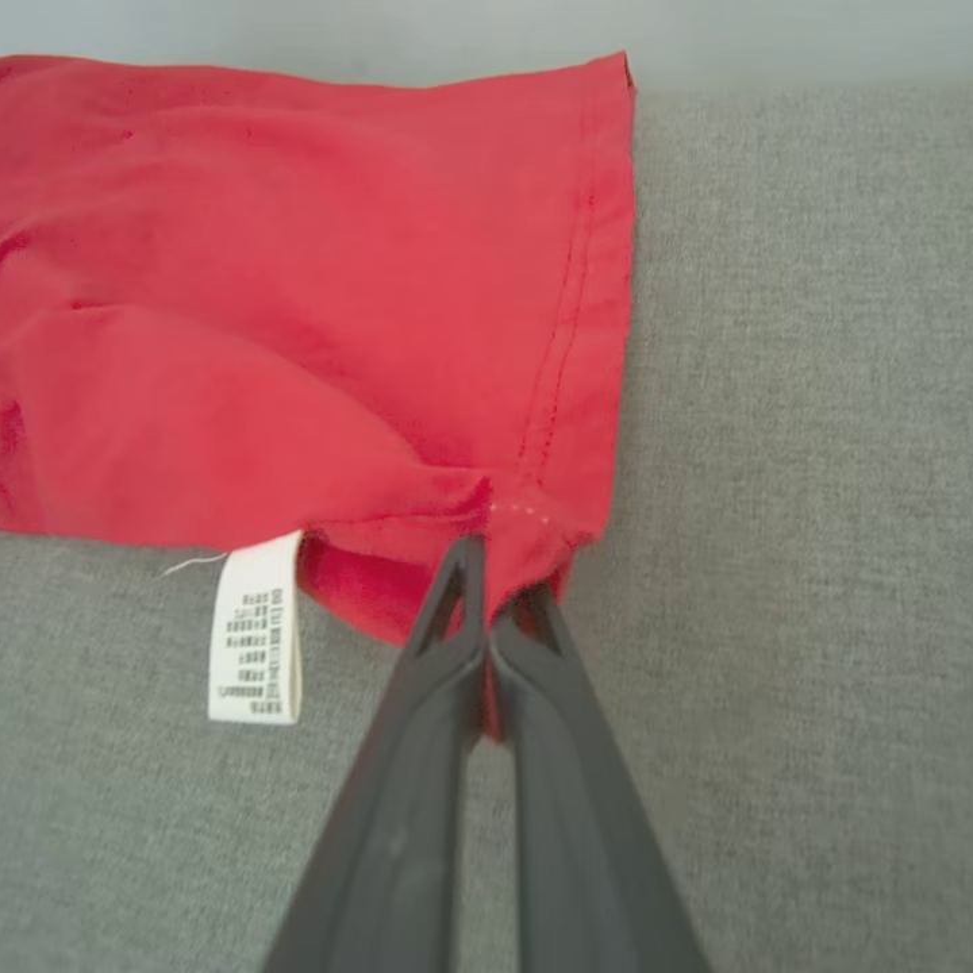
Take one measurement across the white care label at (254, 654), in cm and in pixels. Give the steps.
Real span ≈ 3.2 cm
Edges: (254, 546), (254, 725)
Span in pixels = 725 - 546 = 179 px
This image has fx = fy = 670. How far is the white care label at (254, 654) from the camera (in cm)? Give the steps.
Distance = focal length · real span / span in pixels = 670 · 3.2 / 179 = 12.0 cm
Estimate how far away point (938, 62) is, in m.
0.323
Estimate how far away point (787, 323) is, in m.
0.177
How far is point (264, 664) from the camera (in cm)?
11.3
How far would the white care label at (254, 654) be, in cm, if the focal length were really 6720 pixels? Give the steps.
Distance = focal length · real span / span in pixels = 6720 · 3.2 / 179 = 120.1 cm
